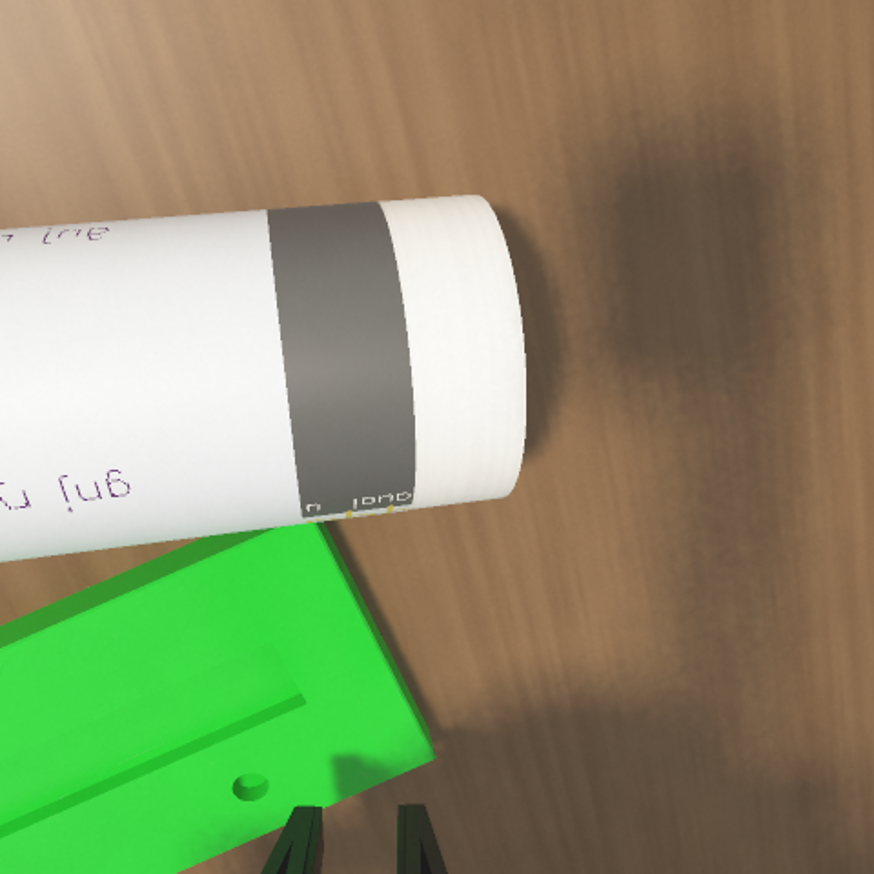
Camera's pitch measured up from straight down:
24°
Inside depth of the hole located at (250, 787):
0.4 centimetres
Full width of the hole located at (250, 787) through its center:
0.7 centimetres
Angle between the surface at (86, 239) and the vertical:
16°
